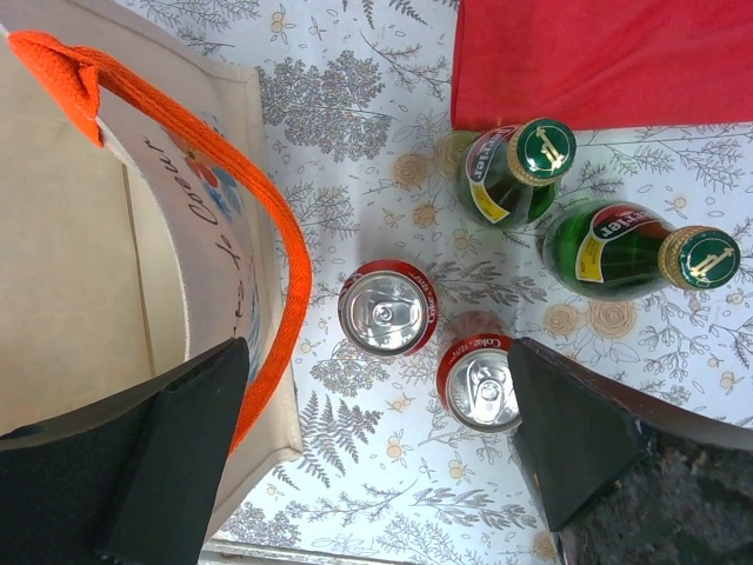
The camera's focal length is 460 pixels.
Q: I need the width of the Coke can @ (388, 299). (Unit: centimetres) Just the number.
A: 6.2
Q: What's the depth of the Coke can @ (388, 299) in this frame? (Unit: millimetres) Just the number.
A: 283
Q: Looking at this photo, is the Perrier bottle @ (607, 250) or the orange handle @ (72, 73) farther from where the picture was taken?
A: Perrier bottle
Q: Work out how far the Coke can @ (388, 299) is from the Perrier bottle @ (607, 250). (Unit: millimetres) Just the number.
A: 127
